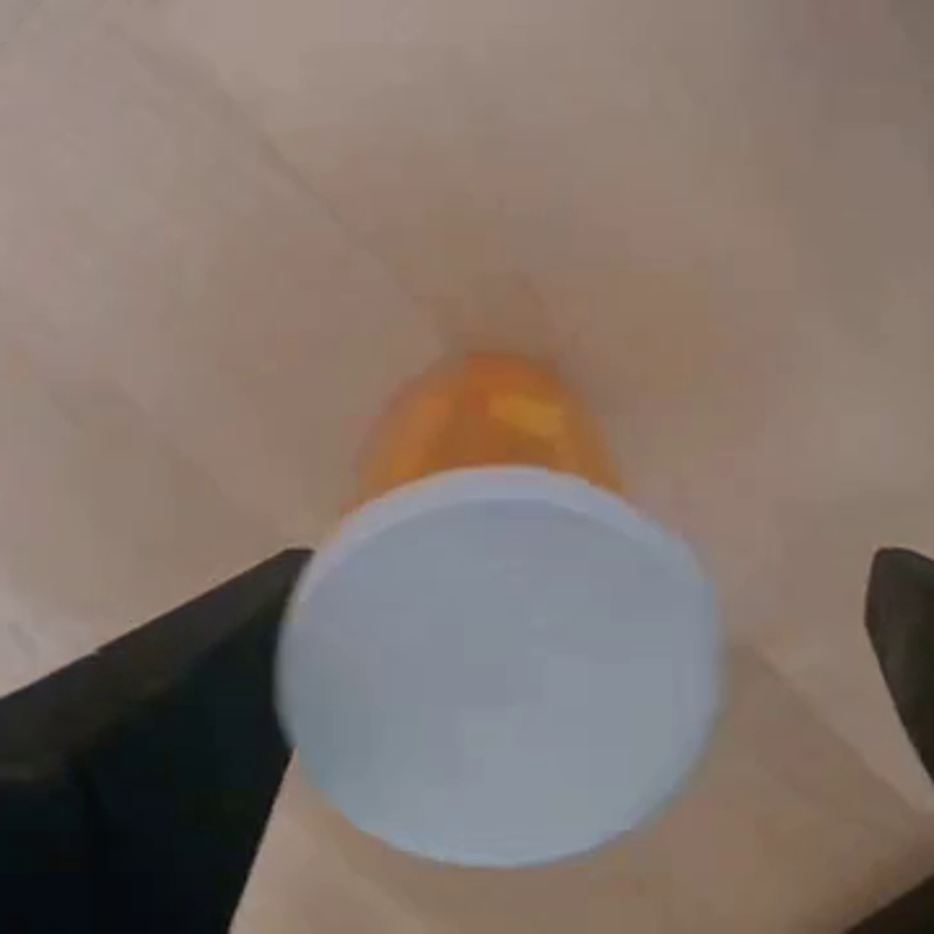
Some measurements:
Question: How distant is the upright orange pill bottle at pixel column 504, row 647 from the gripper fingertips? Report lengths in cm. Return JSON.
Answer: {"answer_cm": 2.9}

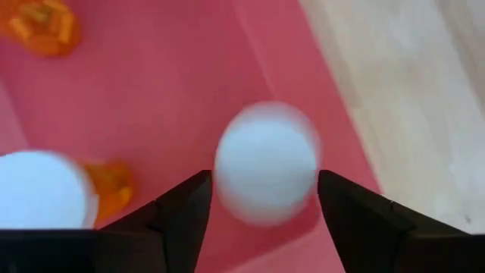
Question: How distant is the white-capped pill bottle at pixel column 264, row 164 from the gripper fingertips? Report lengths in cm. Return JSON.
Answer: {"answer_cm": 1.1}

